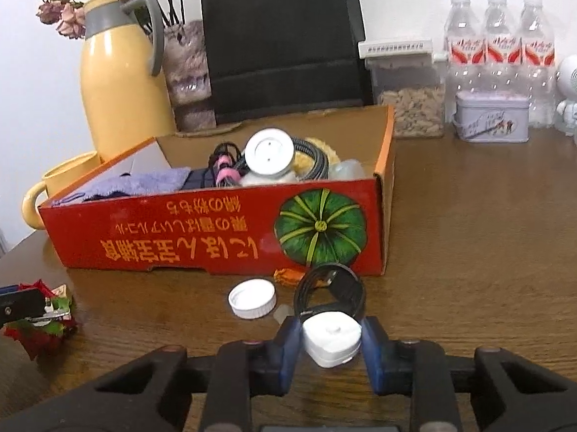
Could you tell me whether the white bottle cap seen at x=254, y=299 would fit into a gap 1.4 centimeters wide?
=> no
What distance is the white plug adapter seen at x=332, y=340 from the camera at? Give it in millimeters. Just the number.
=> 129
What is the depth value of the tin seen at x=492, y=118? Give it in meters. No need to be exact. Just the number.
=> 0.46
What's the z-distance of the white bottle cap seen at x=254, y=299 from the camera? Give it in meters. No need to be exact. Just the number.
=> 0.22
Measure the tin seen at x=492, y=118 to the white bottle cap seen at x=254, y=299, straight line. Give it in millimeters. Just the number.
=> 409
